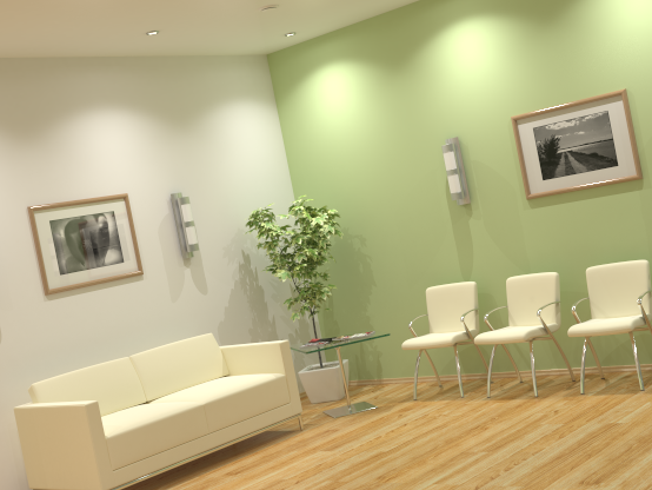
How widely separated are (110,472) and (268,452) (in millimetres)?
1347

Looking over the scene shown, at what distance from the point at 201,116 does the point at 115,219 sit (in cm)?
146

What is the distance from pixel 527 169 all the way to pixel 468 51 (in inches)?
44.2

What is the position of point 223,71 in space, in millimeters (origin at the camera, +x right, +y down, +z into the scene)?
(-973, -1638, 9817)

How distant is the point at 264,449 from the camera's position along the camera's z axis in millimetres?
7998

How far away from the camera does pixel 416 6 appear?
30.0 feet

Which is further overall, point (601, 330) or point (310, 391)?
point (310, 391)

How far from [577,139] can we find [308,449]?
323 centimetres

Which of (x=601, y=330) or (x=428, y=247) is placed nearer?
(x=601, y=330)

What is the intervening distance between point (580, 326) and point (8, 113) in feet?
15.2

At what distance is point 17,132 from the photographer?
7.99m

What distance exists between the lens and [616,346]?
8.43m

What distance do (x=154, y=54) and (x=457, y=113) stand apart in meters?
2.69

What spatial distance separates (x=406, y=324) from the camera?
31.8 feet

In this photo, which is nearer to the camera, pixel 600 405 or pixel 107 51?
pixel 600 405

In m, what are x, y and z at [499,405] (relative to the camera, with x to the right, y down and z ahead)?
(1.32, 1.22, 8.00)

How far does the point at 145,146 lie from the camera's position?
29.4ft

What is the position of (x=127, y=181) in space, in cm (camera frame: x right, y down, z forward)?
(-168, -53, 876)

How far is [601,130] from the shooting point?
824 cm

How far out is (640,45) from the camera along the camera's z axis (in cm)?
796

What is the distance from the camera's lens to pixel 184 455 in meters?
7.48

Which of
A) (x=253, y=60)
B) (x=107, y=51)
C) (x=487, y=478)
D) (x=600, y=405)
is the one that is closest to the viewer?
(x=487, y=478)

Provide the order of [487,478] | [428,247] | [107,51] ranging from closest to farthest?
1. [487,478]
2. [107,51]
3. [428,247]
